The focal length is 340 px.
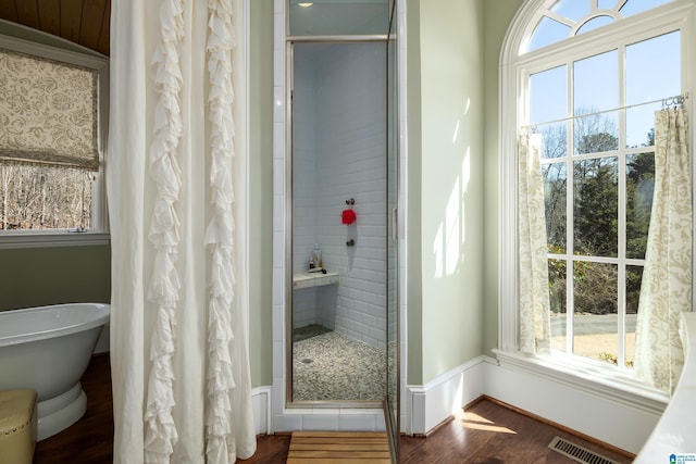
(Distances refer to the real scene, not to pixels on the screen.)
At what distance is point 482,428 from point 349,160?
1.87 meters

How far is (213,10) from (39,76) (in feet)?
6.91

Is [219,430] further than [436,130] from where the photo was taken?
No

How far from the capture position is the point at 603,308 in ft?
6.41

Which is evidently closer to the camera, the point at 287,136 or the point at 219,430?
the point at 219,430

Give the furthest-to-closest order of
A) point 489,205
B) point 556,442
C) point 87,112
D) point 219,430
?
point 87,112, point 489,205, point 556,442, point 219,430

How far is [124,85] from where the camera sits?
132 cm

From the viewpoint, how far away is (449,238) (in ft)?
6.79

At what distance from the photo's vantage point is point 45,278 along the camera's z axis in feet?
8.66

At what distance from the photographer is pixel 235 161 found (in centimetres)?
157

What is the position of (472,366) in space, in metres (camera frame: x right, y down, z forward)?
(0.81, 0.88, 2.21)

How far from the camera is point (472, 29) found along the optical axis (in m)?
2.23

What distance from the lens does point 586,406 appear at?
1864 millimetres

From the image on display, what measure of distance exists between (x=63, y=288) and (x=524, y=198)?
3.53 meters

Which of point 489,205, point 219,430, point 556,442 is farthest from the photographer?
point 489,205

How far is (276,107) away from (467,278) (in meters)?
1.58

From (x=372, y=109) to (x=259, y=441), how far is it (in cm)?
207

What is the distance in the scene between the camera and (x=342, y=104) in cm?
238

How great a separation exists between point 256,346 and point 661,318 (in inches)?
81.9

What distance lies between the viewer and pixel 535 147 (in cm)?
212

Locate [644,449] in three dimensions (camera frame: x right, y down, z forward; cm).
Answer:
(46, 34, 53)

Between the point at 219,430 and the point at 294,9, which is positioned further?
the point at 294,9

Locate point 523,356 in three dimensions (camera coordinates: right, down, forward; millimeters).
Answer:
(1106, 787, 2127)
